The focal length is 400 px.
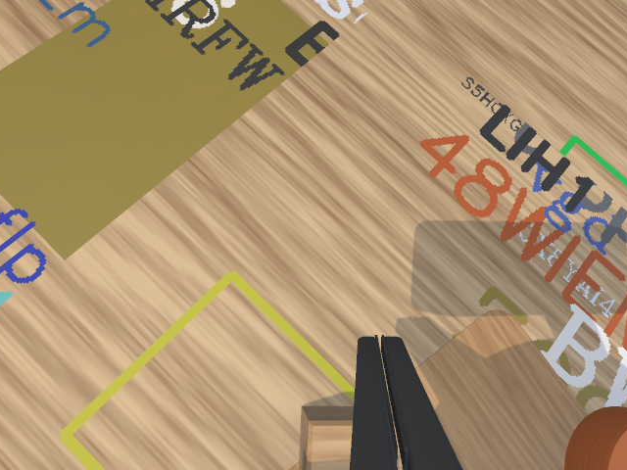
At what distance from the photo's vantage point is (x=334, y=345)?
0.145 m

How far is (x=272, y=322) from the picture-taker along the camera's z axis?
0.145 metres

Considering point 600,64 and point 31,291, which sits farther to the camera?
point 600,64

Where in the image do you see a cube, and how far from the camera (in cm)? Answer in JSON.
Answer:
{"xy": [327, 438], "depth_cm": 11.2}

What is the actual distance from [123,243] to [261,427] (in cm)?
8.2

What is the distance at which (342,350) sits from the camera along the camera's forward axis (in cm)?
14.5

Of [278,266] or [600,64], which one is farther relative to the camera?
[600,64]

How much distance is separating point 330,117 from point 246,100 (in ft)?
0.118

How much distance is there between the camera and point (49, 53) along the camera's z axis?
16.2cm

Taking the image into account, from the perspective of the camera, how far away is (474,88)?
7.12 inches

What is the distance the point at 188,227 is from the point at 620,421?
16.9 cm

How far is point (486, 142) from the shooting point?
17.4cm

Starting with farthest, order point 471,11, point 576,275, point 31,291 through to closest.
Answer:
point 471,11 → point 576,275 → point 31,291

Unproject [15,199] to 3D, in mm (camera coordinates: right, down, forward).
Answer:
(-107, -13, 146)

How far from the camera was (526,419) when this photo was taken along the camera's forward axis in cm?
14.6

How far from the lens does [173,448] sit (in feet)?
0.432

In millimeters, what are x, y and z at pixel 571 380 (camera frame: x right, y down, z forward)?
(101, 57, 152)

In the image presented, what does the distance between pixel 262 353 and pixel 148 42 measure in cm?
13.5
